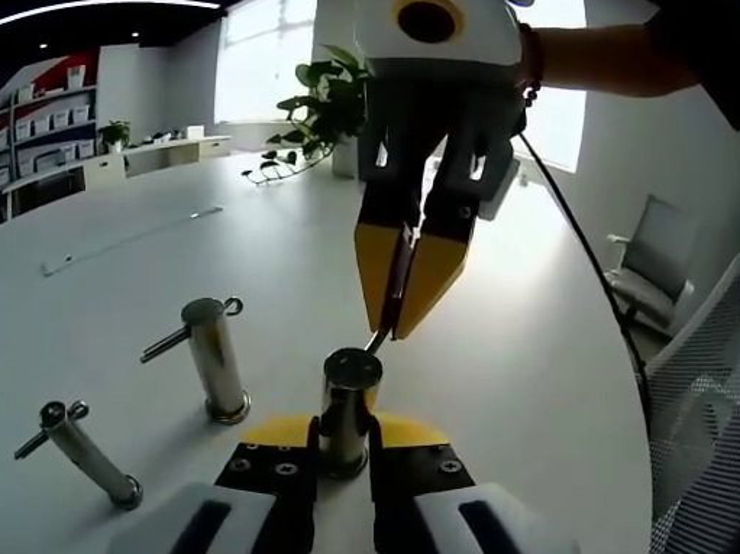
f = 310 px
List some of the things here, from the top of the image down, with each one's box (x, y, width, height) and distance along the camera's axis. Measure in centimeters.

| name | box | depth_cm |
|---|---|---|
| green potted plant | [255, 45, 114, 139] | 63.8 |
| green potted plant | [98, 120, 32, 33] | 225.6 |
| white desk | [123, 136, 107, 42] | 296.2 |

